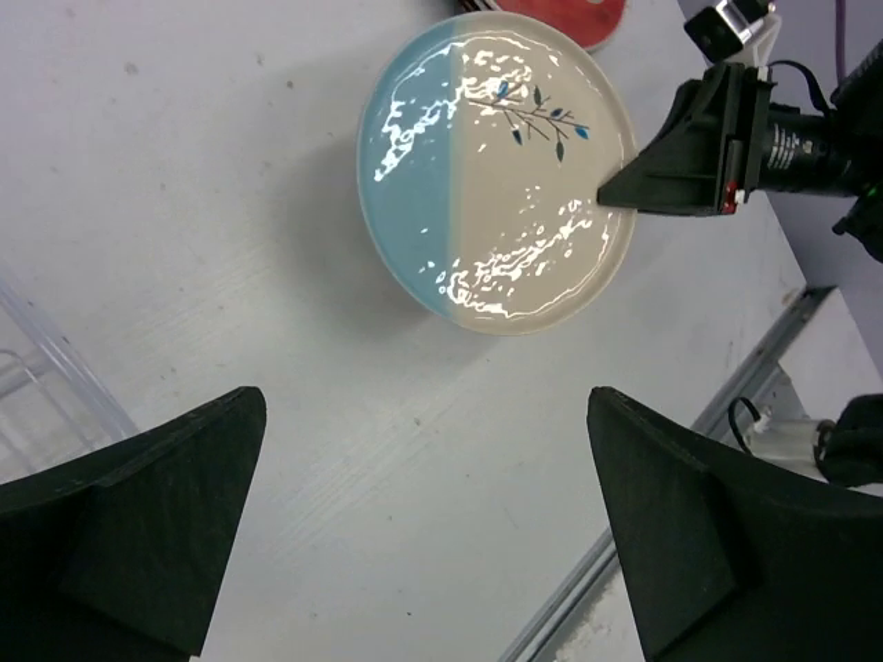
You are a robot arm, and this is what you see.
The side of the gripper that the dish rack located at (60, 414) is on is the left.
Looking down the gripper's axis, the fingertips are behind the pale blue segment by 8in.
The Euclidean distance from the gripper fingertips to the cream plate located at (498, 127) is 10in.
Ignoring sideways offset, the dish rack is ahead of the fingertips along the gripper's pointing direction by 3in.
To center on the pale blue segment, the arm must translate left.
